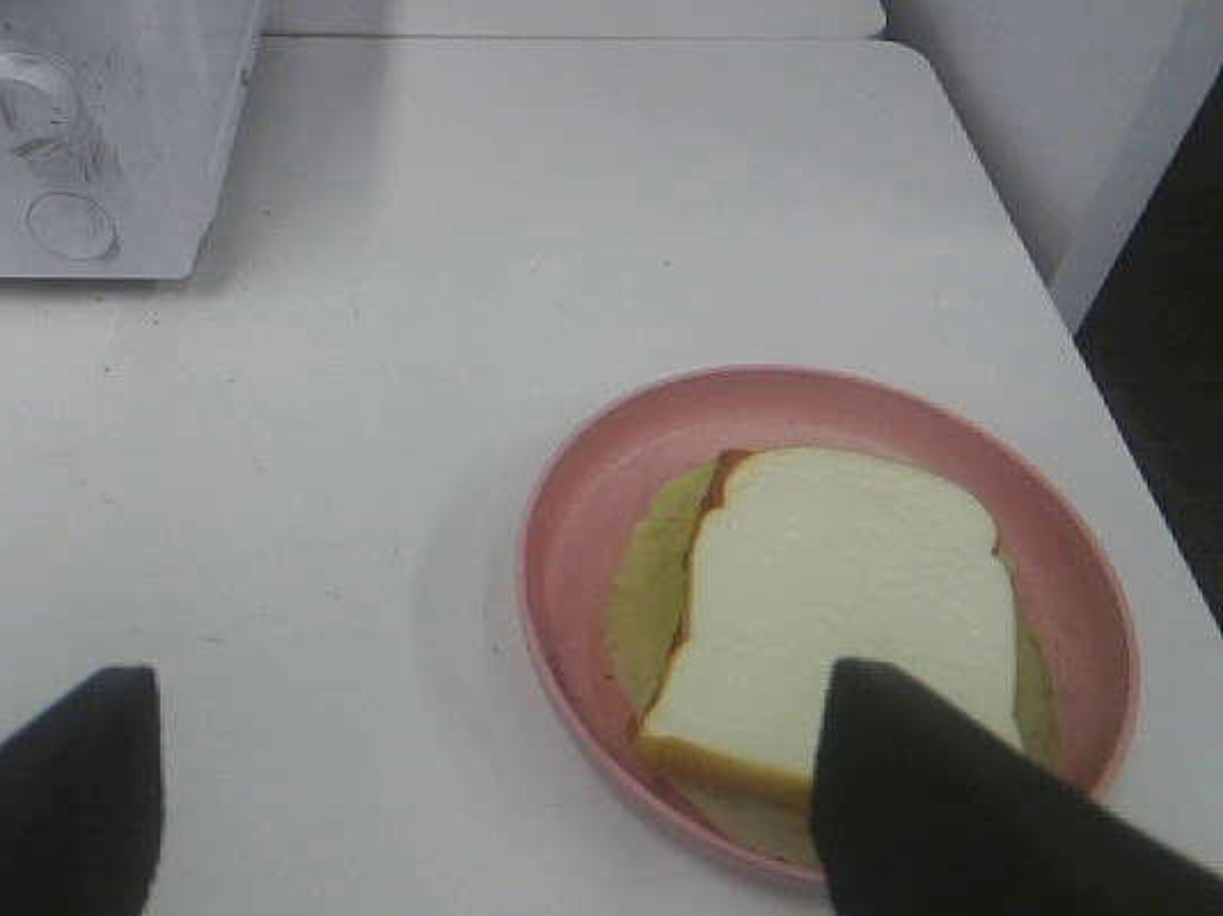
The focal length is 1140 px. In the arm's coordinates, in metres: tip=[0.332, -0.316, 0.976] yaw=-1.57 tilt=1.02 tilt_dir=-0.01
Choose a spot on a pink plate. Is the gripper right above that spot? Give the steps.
Pink plate: at (571, 516)
Going straight down, the gripper lands: below the picture
Error right in the picture ≈ 0.041 m
Error up in the picture ≈ 0.195 m
Picture right, in the arm's axes = (cos(yaw), sin(yaw)) = (cos(-1.57), sin(-1.57)) = (0.001, -1.000)
Picture up, in the arm's axes = (-sin(yaw), cos(yaw)) = (1.000, 0.001)
Move = error right × picture right + error up × picture up = 0.041 × (0.001, -1.000) + 0.195 × (1.000, 0.001) = (0.195, -0.041) m
Goal = tip + move = (0.332, -0.316) + (0.195, -0.041) = (0.527, -0.357) m
Length of the move = √(0.195² + (-0.041)²) = 0.199 m
Lined up (within 0.02 m)? 0.199 ≥ 0.02, so no
